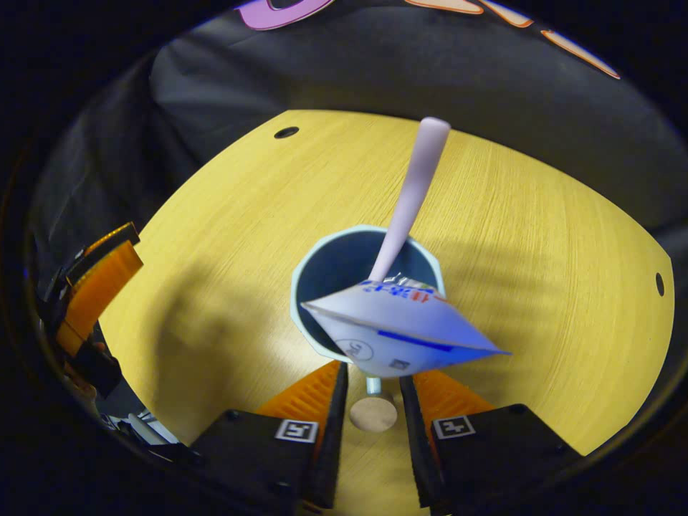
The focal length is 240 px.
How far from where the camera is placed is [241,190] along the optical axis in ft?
1.10

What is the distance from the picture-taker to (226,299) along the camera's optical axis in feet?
0.80

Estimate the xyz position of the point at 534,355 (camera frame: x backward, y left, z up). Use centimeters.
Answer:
(-14.7, -18.4, -11.0)

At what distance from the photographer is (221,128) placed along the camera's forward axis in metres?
0.47

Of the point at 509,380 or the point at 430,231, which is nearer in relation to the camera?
the point at 509,380

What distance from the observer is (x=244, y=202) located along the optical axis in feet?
1.04

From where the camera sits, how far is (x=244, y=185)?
13.41 inches

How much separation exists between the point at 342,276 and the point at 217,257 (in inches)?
8.06

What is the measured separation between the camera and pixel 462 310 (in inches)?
7.51

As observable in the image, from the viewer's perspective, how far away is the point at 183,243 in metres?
0.31

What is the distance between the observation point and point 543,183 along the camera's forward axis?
0.25m

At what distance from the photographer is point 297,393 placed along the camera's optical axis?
8.8 centimetres

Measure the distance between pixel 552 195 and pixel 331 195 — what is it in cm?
34.5

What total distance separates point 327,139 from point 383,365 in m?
0.42

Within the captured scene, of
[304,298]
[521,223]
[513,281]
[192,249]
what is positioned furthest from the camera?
[192,249]

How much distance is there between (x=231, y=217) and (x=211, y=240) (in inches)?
1.90

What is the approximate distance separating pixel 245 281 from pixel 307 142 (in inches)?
11.92

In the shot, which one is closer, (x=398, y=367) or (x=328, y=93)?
(x=398, y=367)

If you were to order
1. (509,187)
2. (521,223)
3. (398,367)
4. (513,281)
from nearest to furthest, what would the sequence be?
(398,367)
(513,281)
(521,223)
(509,187)

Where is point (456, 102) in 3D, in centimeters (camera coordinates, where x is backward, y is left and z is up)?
(-25.7, -17.1, 29.5)

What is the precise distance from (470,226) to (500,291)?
0.306 ft

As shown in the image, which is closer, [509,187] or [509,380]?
[509,380]

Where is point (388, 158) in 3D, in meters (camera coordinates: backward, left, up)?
(-0.314, -0.063, 0.172)
